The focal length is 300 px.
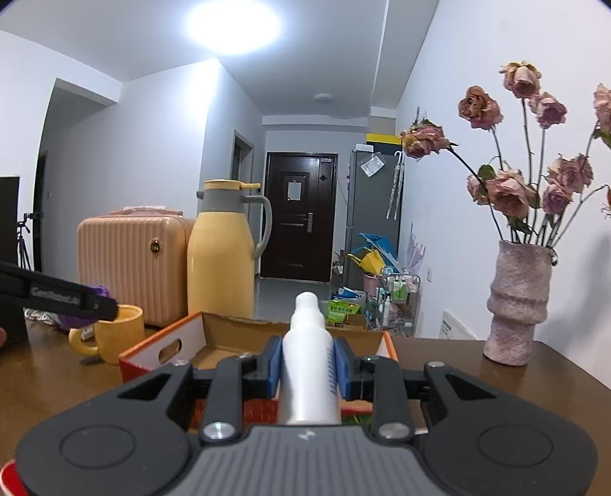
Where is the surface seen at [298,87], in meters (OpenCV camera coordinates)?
(-0.097, -2.110, 3.491)

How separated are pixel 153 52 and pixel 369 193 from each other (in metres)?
2.827

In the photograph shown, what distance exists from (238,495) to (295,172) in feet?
16.488

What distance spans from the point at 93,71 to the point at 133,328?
3653 mm

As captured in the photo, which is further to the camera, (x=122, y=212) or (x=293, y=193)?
(x=293, y=193)

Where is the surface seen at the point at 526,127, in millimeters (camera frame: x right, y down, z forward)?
(392, -227, 394)

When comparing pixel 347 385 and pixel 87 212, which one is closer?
pixel 347 385

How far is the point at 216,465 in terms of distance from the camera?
42mm

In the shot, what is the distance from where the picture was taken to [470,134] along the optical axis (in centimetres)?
120.9

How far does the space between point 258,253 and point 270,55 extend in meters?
2.983

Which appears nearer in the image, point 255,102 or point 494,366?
point 494,366

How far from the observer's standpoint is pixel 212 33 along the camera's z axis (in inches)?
86.15

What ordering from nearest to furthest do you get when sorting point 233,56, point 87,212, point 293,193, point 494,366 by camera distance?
point 494,366, point 233,56, point 87,212, point 293,193

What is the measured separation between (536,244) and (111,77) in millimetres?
4180

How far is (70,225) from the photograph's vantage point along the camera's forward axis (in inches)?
118.79

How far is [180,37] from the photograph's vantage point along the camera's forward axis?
2.180m

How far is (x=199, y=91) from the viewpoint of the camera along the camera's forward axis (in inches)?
106.78

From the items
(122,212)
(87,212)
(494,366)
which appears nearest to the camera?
(494,366)

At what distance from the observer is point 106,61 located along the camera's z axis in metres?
2.297

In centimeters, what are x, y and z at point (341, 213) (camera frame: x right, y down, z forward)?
(57.4, -56.1, 480.0)

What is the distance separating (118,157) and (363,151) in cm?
277.9

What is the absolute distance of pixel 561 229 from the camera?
1.838 feet

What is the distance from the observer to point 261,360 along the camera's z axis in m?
0.102
